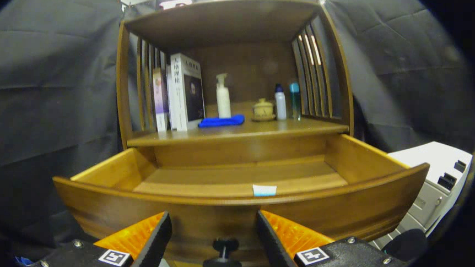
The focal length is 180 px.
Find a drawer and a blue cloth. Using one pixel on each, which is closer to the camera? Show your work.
Drawer: at (240, 205), depth ~ 14.0 cm
Blue cloth: at (221, 121), depth ~ 56.8 cm
Comparison: 14.0 < 56.8
Answer: drawer
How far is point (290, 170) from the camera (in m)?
0.398
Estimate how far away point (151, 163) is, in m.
0.461
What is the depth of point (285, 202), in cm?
13.3
